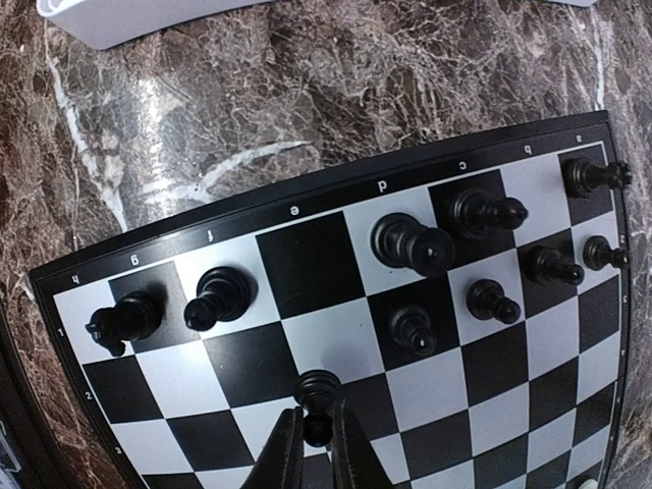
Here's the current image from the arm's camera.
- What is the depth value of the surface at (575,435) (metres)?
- 0.136 m
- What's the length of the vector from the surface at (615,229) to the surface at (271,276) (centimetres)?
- 15.8 cm
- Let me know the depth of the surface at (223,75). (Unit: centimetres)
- 12.9 cm
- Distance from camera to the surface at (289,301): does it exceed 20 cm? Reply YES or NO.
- NO
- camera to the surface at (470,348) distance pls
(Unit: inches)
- 5.0 in
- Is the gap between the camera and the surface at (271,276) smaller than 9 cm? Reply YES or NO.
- NO
